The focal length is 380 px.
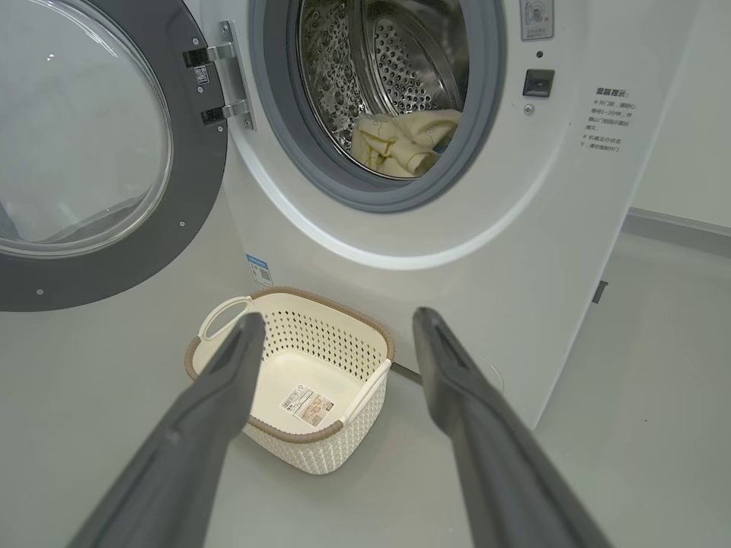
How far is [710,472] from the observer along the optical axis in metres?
0.521

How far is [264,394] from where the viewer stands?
0.652 meters

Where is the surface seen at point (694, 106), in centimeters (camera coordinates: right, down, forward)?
(63.8, -32.6, 74.7)

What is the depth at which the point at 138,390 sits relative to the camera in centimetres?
67.8

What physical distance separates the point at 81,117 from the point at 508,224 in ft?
1.575

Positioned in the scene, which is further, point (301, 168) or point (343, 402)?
point (343, 402)

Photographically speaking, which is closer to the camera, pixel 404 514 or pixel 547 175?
pixel 547 175

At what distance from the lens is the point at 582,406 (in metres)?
0.611

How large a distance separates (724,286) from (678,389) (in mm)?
345

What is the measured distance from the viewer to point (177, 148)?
1.584 ft

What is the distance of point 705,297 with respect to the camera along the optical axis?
78.8 cm

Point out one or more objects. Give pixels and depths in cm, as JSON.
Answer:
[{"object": "cream-yellow clothes", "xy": [405, 141], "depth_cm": 58.7}, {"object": "washing machine", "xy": [448, 252], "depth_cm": 47.7}, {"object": "cream basket", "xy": [296, 380], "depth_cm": 67.2}]

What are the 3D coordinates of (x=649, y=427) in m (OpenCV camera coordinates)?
(0.422, 0.228, 0.578)

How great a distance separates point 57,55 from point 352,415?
506 mm

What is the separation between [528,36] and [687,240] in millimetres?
885

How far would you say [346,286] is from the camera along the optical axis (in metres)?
0.621

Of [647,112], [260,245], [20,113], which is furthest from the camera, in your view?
[260,245]

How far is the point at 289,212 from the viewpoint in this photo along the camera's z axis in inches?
23.94
